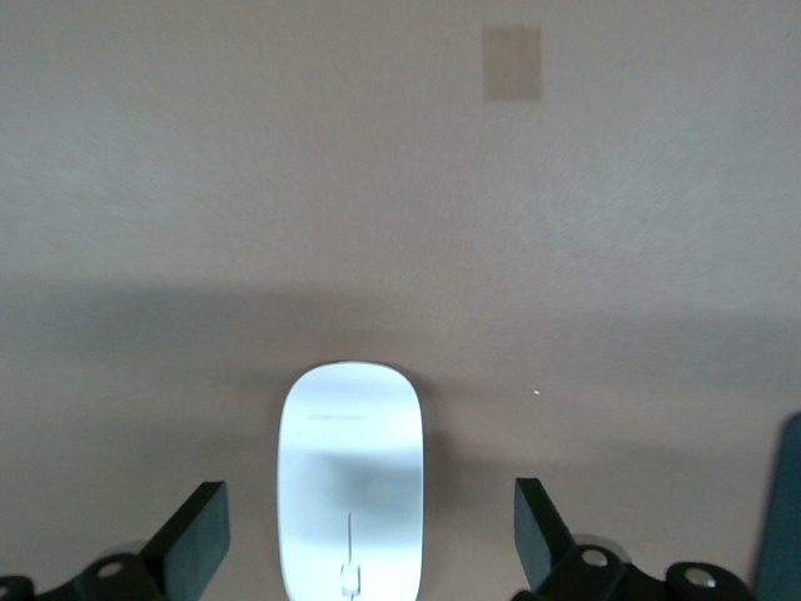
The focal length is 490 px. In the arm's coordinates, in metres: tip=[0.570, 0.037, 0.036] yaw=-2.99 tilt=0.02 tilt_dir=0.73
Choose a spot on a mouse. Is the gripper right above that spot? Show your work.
Mouse: pixel (352, 418)
Going straight down, the gripper lands at: (380, 453)
Offset right in the image ≈ -0.011 m
Offset up in the image ≈ 0.014 m
Image right, in the arm's axes = (cos(yaw), sin(yaw)) = (cos(-2.99), sin(-2.99)) = (-0.989, -0.151)
Image up, in the arm's axes = (-sin(yaw), cos(yaw)) = (0.151, -0.989)
Move = offset right × image right + offset up × image up = -0.011 × (-0.989, -0.151) + 0.014 × (0.151, -0.989) = (0.013, -0.012) m
Goal = tip + move = (0.570, 0.037) + (0.013, -0.012) = (0.583, 0.025) m
Length of the move = √(0.013² + (-0.012)²) = 0.018 m
Lined up (within 0.02 m)? 0.018 < 0.02, so yes
